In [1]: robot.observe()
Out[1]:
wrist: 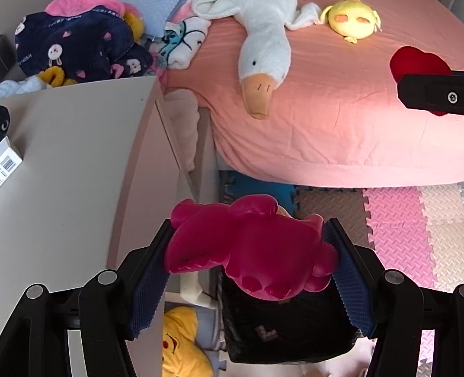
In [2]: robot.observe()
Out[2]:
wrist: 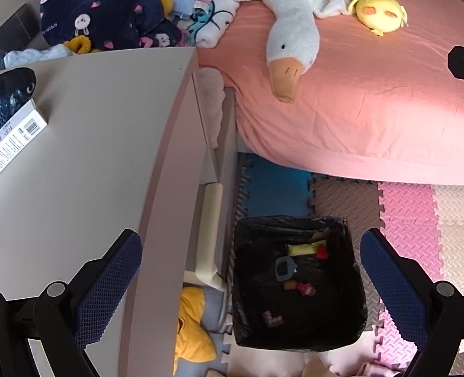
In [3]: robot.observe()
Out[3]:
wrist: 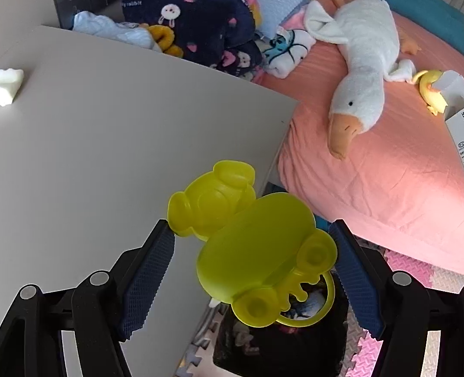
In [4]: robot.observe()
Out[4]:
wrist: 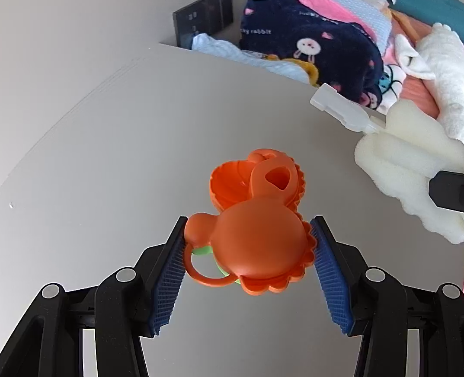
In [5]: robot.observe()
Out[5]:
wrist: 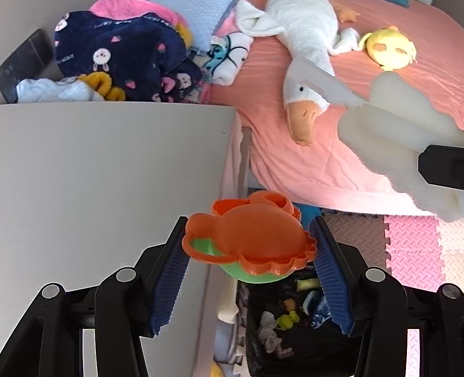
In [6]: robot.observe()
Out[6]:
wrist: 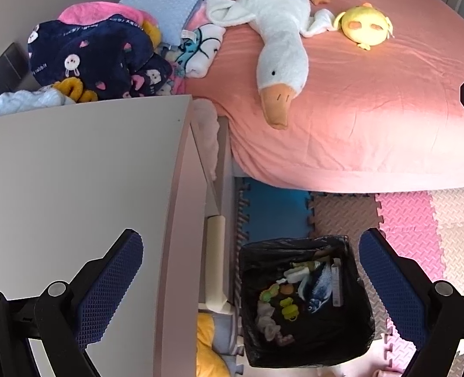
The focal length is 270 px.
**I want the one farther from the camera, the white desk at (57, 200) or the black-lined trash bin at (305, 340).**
The black-lined trash bin

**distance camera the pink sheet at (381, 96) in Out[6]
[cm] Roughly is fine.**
~66 cm

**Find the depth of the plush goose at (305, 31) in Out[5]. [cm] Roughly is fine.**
~70 cm

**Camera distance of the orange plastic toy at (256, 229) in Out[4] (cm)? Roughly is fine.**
~10 cm

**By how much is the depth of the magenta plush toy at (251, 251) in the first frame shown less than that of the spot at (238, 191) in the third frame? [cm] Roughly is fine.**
3 cm

